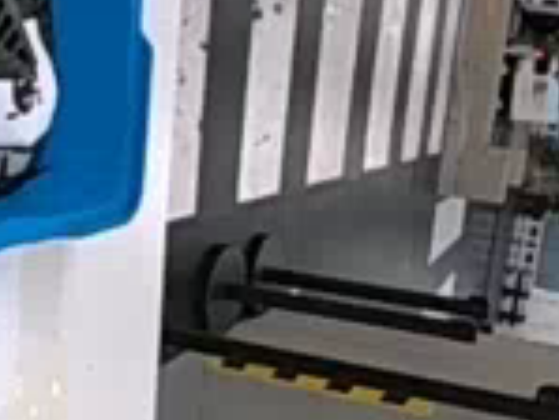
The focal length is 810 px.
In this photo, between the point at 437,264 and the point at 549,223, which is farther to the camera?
the point at 549,223

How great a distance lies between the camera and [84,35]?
1.760 ft

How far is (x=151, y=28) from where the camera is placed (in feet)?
2.240

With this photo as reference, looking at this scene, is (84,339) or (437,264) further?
(437,264)

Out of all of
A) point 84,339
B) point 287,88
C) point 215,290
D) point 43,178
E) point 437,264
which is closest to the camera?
point 43,178

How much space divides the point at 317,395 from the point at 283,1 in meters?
1.391

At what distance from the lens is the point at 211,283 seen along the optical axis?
8.866 ft

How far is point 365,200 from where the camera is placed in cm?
455.0

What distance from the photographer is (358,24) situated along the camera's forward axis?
3.883 m

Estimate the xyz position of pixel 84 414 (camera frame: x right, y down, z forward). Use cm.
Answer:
(-15.9, 16.9, 66.1)

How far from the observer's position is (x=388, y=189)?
16.547 feet

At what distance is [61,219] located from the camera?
487 mm

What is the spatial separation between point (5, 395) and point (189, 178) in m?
1.950

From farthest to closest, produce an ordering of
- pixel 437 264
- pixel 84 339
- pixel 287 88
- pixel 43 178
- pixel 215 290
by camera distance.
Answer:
pixel 437 264 → pixel 287 88 → pixel 215 290 → pixel 84 339 → pixel 43 178

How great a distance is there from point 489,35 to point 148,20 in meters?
6.879

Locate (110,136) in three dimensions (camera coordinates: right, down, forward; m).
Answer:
(-0.108, -0.046, 0.541)

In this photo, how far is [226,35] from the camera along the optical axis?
8.543ft

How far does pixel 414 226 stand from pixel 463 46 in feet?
5.528

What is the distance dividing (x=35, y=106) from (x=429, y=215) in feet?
20.491

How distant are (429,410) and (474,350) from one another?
0.483 meters

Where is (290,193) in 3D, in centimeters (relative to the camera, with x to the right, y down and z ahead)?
(5.1, -6.2, 337.0)

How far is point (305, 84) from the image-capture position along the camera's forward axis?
332.1 cm

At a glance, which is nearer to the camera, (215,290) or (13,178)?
(13,178)
